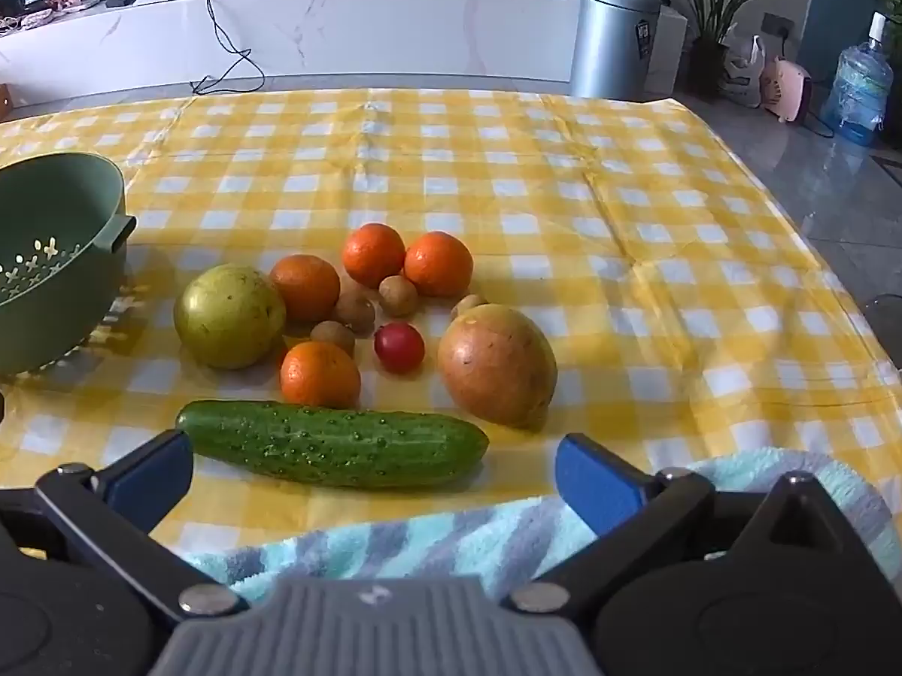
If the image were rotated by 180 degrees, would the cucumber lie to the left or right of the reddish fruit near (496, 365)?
Right
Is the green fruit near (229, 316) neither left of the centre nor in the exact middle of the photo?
No
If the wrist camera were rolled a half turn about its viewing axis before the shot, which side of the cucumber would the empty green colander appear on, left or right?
Right
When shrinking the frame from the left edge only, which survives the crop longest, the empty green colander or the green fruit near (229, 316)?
The green fruit
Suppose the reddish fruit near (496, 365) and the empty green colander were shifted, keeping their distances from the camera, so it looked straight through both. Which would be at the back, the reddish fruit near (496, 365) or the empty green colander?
The empty green colander
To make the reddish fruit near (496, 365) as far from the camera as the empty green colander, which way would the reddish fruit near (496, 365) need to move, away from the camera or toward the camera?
Away from the camera
